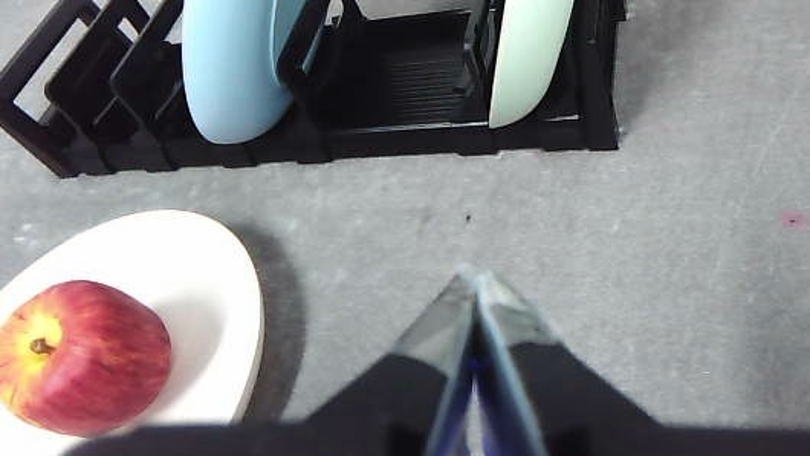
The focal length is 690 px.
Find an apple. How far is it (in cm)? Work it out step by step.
Location: (78, 354)
Endpoints: (9, 318), (152, 403)
Size in pixels = √((152 - 9)² + (403 - 318)²) = 166 px
Real size ≈ 7.8 cm
Distance = focal length · real size / size in pixels = 690 · 7.8 / 166 = 32.4 cm
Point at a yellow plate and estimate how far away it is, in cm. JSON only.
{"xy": [205, 283], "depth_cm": 39.2}
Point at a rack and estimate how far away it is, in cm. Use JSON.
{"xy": [326, 91], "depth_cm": 44.7}
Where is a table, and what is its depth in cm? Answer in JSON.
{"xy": [769, 175], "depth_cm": 34.4}
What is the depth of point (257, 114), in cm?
39.4
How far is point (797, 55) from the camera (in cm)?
38.7
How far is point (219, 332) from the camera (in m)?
0.37
